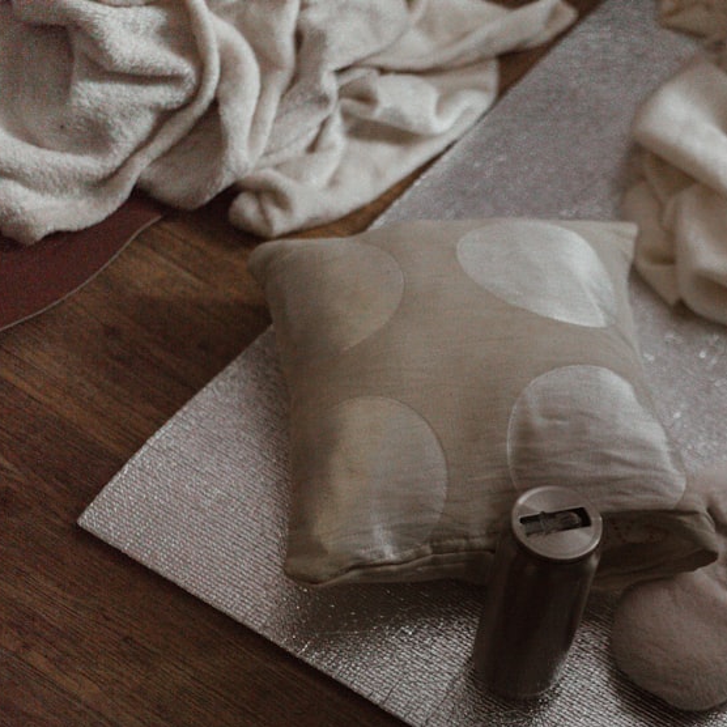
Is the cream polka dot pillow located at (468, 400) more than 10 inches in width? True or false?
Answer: true
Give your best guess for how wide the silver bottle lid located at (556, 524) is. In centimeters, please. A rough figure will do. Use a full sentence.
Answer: Side to side, the width of the silver bottle lid located at (556, 524) is about 7 centimeters.
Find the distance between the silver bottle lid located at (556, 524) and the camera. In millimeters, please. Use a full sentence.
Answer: The silver bottle lid located at (556, 524) sits 1464 millimeters from the camera.
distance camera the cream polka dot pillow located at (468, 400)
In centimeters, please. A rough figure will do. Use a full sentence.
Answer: Measured from the camera, the cream polka dot pillow located at (468, 400) is 158 centimeters away.
